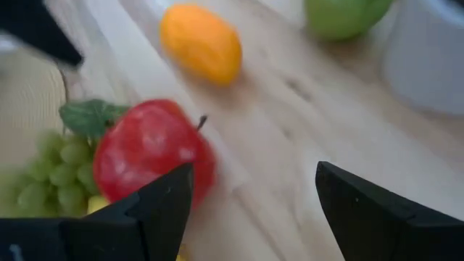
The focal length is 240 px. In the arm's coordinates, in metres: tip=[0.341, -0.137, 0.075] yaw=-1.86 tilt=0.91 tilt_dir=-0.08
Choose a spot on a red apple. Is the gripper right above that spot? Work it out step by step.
Red apple: at (152, 154)
Going straight down, the gripper lands at: (276, 208)
Gap right in the image ≈ -0.061 m
Gap up in the image ≈ 0.018 m
Image right, in the arm's axes = (cos(yaw), sin(yaw)) = (cos(-1.86), sin(-1.86)) = (-0.285, -0.958)
Image up, in the arm's axes = (-sin(yaw), cos(yaw)) = (0.958, -0.285)
Move = gap right × image right + gap up × image up = -0.061 × (-0.285, -0.958) + 0.018 × (0.958, -0.285) = (0.035, 0.053) m
Target = tip + move = (0.341, -0.137) + (0.035, 0.053) = (0.376, -0.084) m
Length of the move = √(0.035² + 0.053²) = 0.064 m
Lined up (within 0.02 m)? 0.064 ≥ 0.02, so no
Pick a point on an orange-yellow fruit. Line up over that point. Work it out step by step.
Orange-yellow fruit: at (201, 42)
Going straight down, the gripper lands at: (276, 208)
Gap right in the image ≈ -0.045 m
Gap up in the image ≈ 0.127 m
Image right, in the arm's axes = (cos(yaw), sin(yaw)) = (cos(-1.86), sin(-1.86)) = (-0.285, -0.958)
Image up, in the arm's axes = (-sin(yaw), cos(yaw)) = (0.958, -0.285)
Move = gap right × image right + gap up × image up = -0.045 × (-0.285, -0.958) + 0.127 × (0.958, -0.285) = (0.134, 0.007) m
Target = tip + move = (0.341, -0.137) + (0.134, 0.007) = (0.475, -0.130) m
Length of the move = √(0.134² + 0.007²) = 0.134 m
Lined up before the move (within 0.02 m)? 0.134 ≥ 0.02, so no
